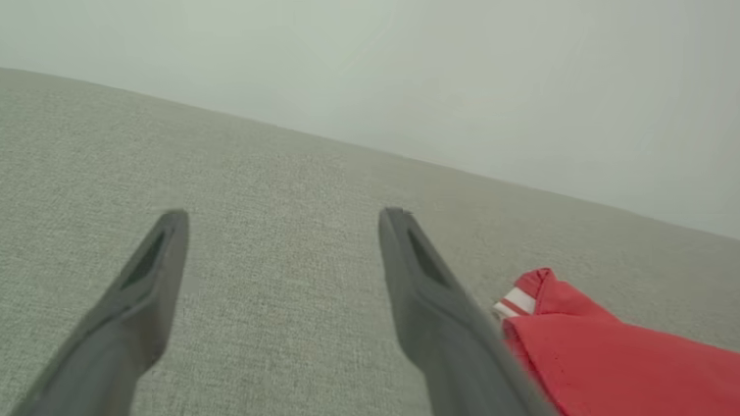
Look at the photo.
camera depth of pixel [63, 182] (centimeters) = 26.8
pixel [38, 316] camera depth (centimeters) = 19.0
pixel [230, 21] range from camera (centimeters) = 55.7
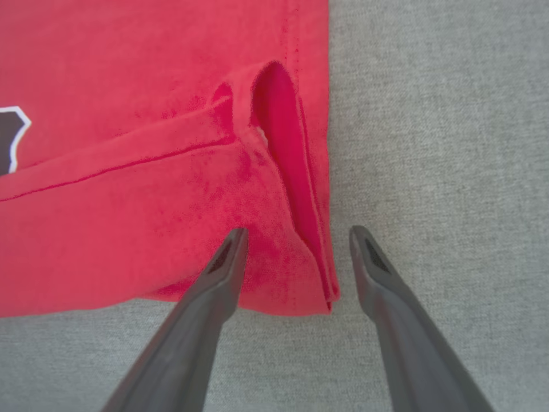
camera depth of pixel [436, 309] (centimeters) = 9.8
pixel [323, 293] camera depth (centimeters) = 10.7
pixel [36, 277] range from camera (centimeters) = 13.8
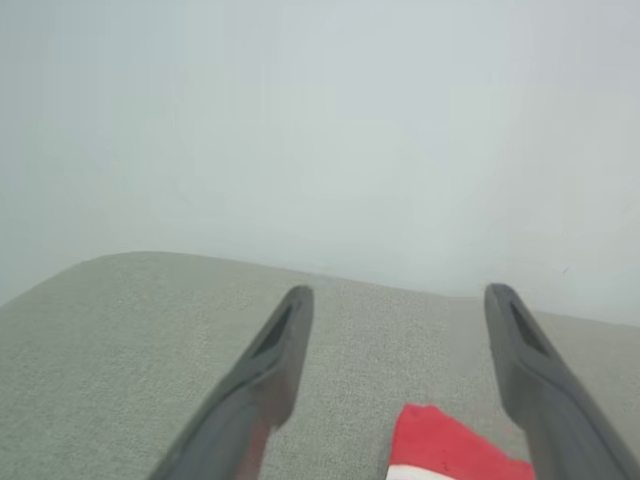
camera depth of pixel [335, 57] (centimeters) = 56.7
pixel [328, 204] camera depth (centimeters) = 62.6
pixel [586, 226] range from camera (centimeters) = 56.5
